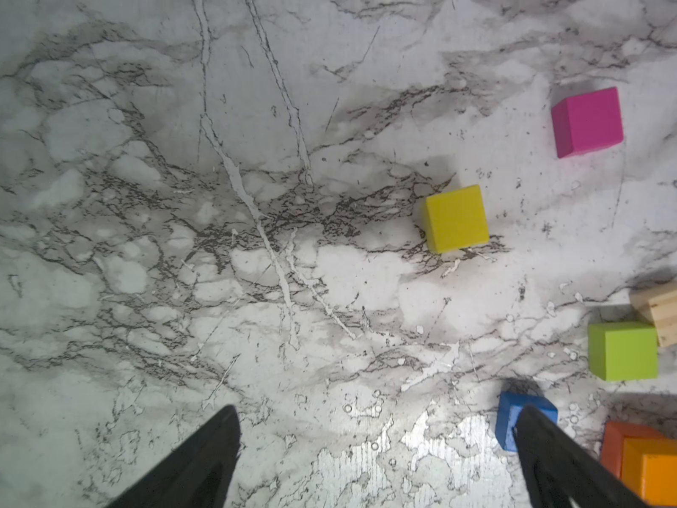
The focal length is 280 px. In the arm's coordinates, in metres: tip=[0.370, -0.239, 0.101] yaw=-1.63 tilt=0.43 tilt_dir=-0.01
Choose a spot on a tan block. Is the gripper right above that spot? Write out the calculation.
Tan block: pixel (669, 305)
Where the gripper would land: (374, 335)
Error right in the image: about 0.176 m
Error up in the image: about 0.023 m
Image right, in the arm's axes = (cos(yaw), sin(yaw)) = (cos(-1.63), sin(-1.63)) = (-0.059, -0.998)
Image up, in the arm's axes = (-sin(yaw), cos(yaw)) = (0.998, -0.059)
Move = error right * image right + error up * image up = 0.176 * (-0.059, -0.998) + 0.023 * (0.998, -0.059) = (0.013, -0.177) m
Target = tip + move = (0.370, -0.239) + (0.013, -0.177) = (0.383, -0.416) m
Length of the move = sqrt(0.013^2 + (-0.177)^2) = 0.177 m
Lined up (within 0.02 m)? 0.177 >= 0.02, so no
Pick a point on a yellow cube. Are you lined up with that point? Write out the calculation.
Yellow cube: pixel (454, 219)
Where the gripper would land: (374, 335)
Error right in the image: about 0.045 m
Error up in the image: about 0.070 m
Image right, in the arm's axes = (cos(yaw), sin(yaw)) = (cos(-1.63), sin(-1.63)) = (-0.059, -0.998)
Image up, in the arm's axes = (-sin(yaw), cos(yaw)) = (0.998, -0.059)
Move = error right * image right + error up * image up = 0.045 * (-0.059, -0.998) + 0.070 * (0.998, -0.059) = (0.067, -0.049) m
Target = tip + move = (0.370, -0.239) + (0.067, -0.049) = (0.437, -0.288) m
Length of the move = sqrt(0.067^2 + (-0.049)^2) = 0.083 m
Lined up (within 0.02 m)? 0.083 >= 0.02, so no
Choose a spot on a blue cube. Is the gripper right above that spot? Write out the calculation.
Blue cube: pixel (511, 401)
Where the gripper would land: (374, 335)
Error right in the image: about 0.086 m
Error up in the image: about -0.035 m
Image right, in the arm's axes = (cos(yaw), sin(yaw)) = (cos(-1.63), sin(-1.63)) = (-0.059, -0.998)
Image up, in the arm's axes = (-sin(yaw), cos(yaw)) = (0.998, -0.059)
Move = error right * image right + error up * image up = 0.086 * (-0.059, -0.998) + (-0.035) * (0.998, -0.059) = (-0.040, -0.084) m
Target = tip + move = (0.370, -0.239) + (-0.040, -0.084) = (0.330, -0.323) m
Length of the move = sqrt((-0.040)^2 + (-0.084)^2) = 0.093 m
Lined up (within 0.02 m)? 0.093 >= 0.02, so no
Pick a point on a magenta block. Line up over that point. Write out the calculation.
Magenta block: pixel (587, 120)
Where the gripper would land: (374, 335)
Error right in the image: about 0.124 m
Error up in the image: about 0.124 m
Image right, in the arm's axes = (cos(yaw), sin(yaw)) = (cos(-1.63), sin(-1.63)) = (-0.059, -0.998)
Image up, in the arm's axes = (-sin(yaw), cos(yaw)) = (0.998, -0.059)
Move = error right * image right + error up * image up = 0.124 * (-0.059, -0.998) + 0.124 * (0.998, -0.059) = (0.116, -0.131) m
Target = tip + move = (0.370, -0.239) + (0.116, -0.131) = (0.486, -0.370) m
Length of the move = sqrt(0.116^2 + (-0.131)^2) = 0.175 m
Lined up before moving (within 0.02 m)? 0.175 >= 0.02, so no
